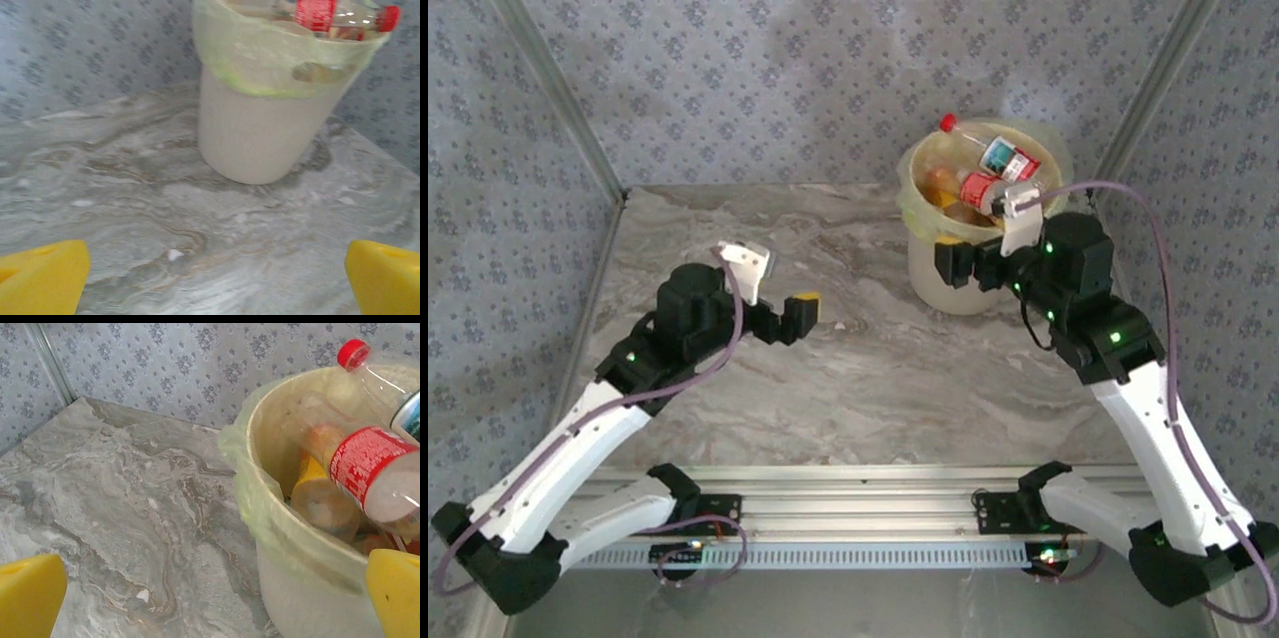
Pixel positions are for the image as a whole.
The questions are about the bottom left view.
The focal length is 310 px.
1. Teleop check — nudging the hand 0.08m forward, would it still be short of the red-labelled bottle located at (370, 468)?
Yes.
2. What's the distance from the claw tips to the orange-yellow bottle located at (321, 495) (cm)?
22.1
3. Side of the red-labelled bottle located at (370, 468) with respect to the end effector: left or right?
right
